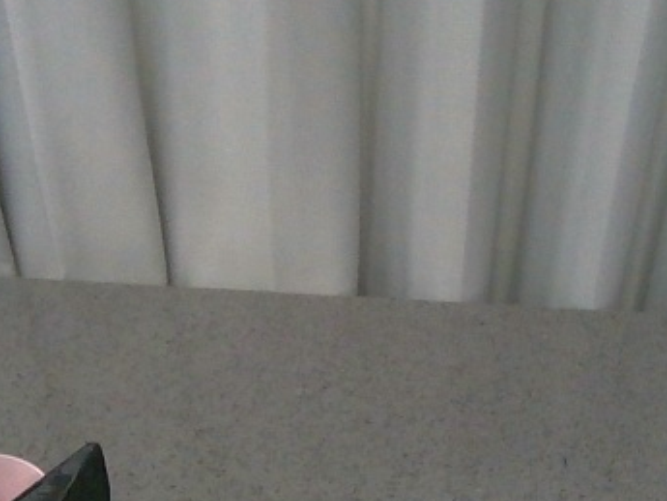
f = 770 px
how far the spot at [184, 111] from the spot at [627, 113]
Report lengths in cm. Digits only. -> 35.5
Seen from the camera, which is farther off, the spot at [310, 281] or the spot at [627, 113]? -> spot at [310, 281]
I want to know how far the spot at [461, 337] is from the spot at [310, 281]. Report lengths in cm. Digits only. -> 15.2
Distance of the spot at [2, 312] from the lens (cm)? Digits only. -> 66.5
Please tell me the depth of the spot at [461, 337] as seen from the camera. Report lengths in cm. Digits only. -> 63.2
